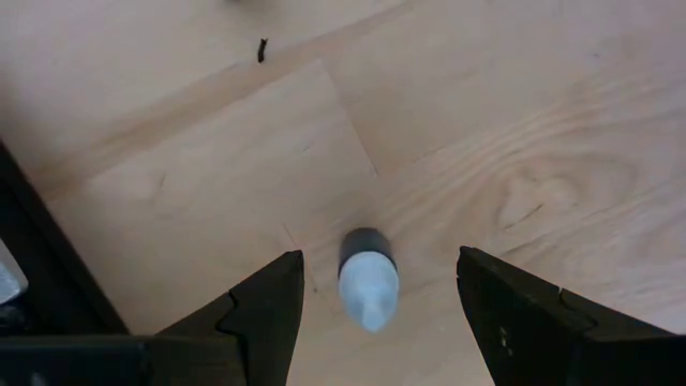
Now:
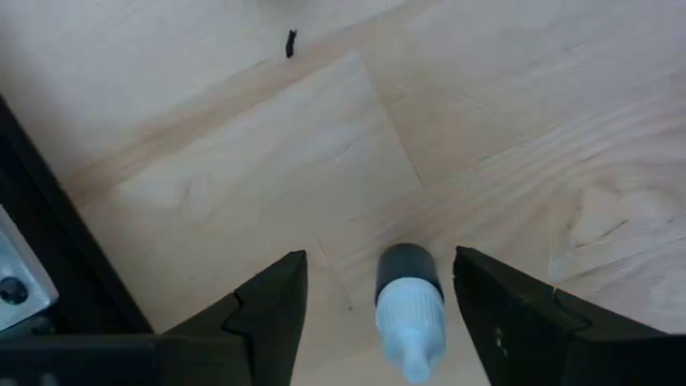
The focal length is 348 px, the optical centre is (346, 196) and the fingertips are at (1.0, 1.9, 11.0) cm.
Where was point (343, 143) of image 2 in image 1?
[308, 140]
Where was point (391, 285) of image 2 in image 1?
[352, 259]
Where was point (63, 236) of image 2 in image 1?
[32, 228]
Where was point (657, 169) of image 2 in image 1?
[564, 162]
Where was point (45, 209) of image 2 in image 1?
[12, 202]
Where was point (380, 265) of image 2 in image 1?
[342, 248]
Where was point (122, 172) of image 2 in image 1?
[95, 166]
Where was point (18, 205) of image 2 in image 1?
out of view
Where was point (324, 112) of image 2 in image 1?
[291, 112]
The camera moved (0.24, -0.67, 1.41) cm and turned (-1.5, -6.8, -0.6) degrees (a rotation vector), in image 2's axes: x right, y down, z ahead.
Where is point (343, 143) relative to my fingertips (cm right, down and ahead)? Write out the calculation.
Match in image 1: (308, 140)
Lens distortion: small
Without the rotation = (308, 140) rotated by (1.5, 6.8, 0.6) degrees = (350, 131)
Shift in y = 131 − 143 = -12 px
Pixels from centre = 131 − 196 = -65 px
Depth = (focal length × move down − pixels from centre × move ahead) / shift = (348 × (-0.67) − (-65) × 1.41) / (-12) = (-233.16 − (-91.65)) / (-12) = -141.51 / (-12) = 11.8 cm
Right of the camera = (x − centre x) × depth / focal length = (343 − 346) × 11.8 / 348 = -0.1 cm
Down from the camera = (y − centre y) × depth / focal length = (143 − 196) × 11.8 / 348 = -1.8 cm
From the fingertips = (right, down, depth) − fingertips = (-0.1, -1.8, 11.8) − (1.0, 1.9, 11.0) = (-1.1, -3.7, 0.8) cm
Between the fingers? no
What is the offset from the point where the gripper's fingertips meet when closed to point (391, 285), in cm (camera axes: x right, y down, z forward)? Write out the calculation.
Match in image 1: (352, 259)
Lens distortion: small
Without the rotation = (352, 259) rotated by (1.5, 6.8, 0.6) degrees = (393, 250)
Shift in y = 250 − 285 = -35 px
Pixels from centre = 250 − 196 = 54 px
Depth = (focal length × move down − pixels from centre × move ahead) / shift = (348 × (-0.67) − 54 × 1.41) / (-35) = (-233.16 − 76.14) / (-35) = -309.3 / (-35) = 8.8 cm
Right of the camera = (x − centre x) × depth / focal length = (391 − 346) × 8.8 / 348 = 1.1 cm
Down from the camera = (y − centre y) × depth / focal length = (285 − 196) × 8.8 / 348 = 2.3 cm
From the fingertips = (right, down, depth) − fingertips = (1.1, 2.3, 8.8) − (1.0, 1.9, 11.0) = (0.1, 0.4, -2.2) cm
Between the fingers? yes
